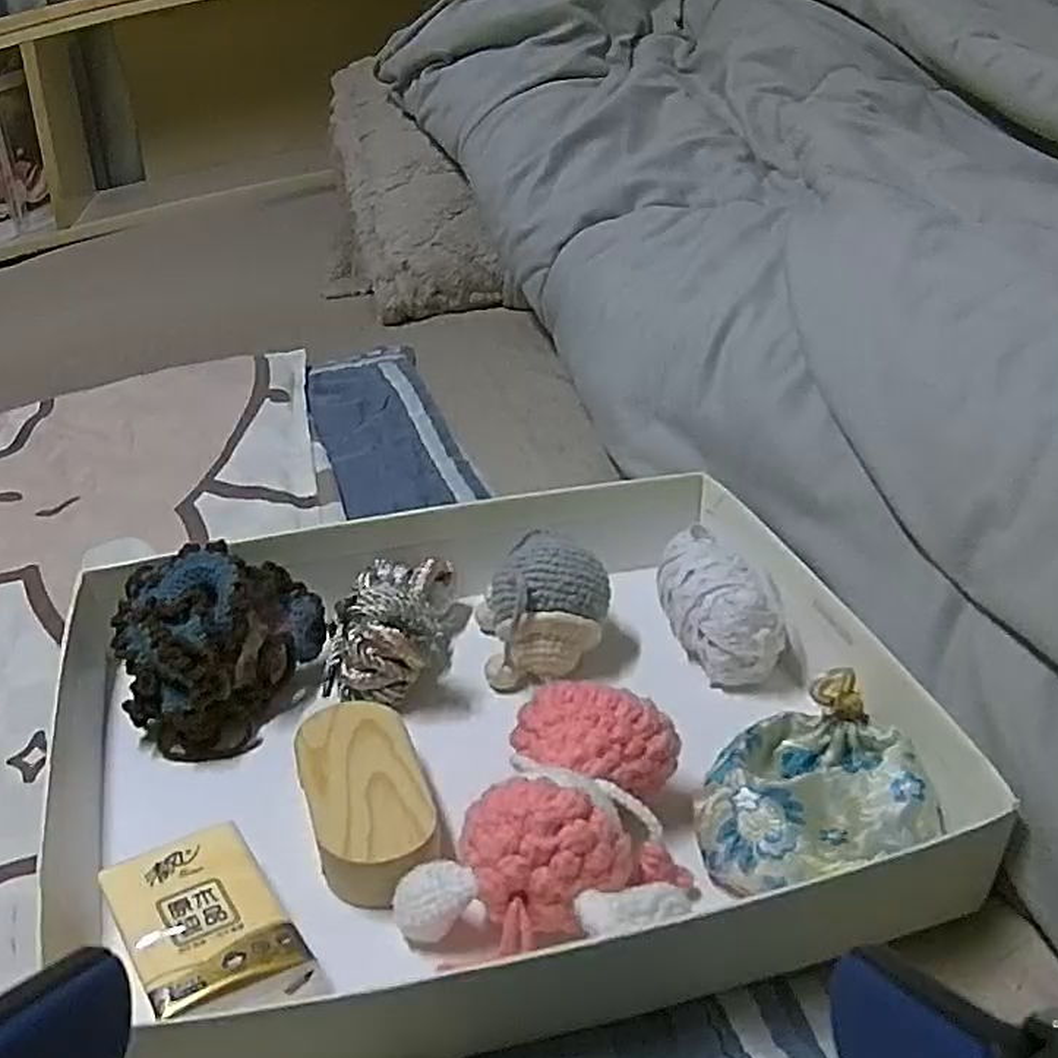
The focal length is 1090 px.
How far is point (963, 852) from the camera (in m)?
0.328
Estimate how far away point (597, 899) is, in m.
0.325
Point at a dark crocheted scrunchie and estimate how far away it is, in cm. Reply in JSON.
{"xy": [212, 643], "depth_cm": 43.2}
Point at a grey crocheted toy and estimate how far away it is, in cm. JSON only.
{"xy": [549, 608], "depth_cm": 45.4}
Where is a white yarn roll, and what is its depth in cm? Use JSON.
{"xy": [723, 608], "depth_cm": 45.2}
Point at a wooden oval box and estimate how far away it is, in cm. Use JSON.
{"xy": [363, 814], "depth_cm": 37.7}
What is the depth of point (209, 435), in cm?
68.5
